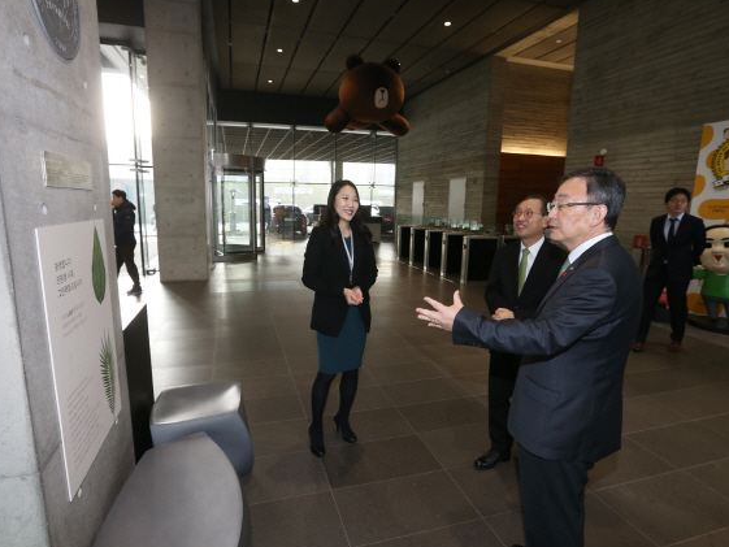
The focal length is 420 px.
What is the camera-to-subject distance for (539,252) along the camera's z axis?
2484 millimetres

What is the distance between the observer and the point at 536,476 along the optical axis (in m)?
1.62

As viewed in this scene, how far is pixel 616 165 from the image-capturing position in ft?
25.6

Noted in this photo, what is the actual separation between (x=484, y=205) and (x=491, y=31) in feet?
13.9

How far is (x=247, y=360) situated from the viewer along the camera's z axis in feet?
14.1

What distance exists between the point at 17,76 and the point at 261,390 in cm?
303

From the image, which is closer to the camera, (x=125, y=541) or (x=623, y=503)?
(x=125, y=541)

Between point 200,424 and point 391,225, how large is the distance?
18052mm

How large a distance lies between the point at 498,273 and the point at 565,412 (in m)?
1.31

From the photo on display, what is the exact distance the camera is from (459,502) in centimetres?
234

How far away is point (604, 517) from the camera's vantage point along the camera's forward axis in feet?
7.41

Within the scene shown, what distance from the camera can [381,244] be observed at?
676 inches

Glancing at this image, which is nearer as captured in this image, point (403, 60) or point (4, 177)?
point (4, 177)

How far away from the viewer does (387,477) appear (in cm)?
254

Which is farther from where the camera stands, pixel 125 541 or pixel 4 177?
pixel 125 541

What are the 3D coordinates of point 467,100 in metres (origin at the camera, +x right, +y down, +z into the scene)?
(3.03, -5.11, 12.53)

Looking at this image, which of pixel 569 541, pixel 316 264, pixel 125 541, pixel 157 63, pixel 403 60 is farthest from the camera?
pixel 403 60

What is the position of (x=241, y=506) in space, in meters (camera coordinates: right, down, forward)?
(-0.45, 0.84, 1.51)

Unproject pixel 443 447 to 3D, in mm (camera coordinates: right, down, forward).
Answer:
(537, 1186, 2873)

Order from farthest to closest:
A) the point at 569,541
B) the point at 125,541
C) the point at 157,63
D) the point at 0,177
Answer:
the point at 157,63 → the point at 569,541 → the point at 125,541 → the point at 0,177

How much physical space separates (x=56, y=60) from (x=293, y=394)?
2.91m

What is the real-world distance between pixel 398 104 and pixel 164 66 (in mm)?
5434

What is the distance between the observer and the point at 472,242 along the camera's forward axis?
9.19 meters
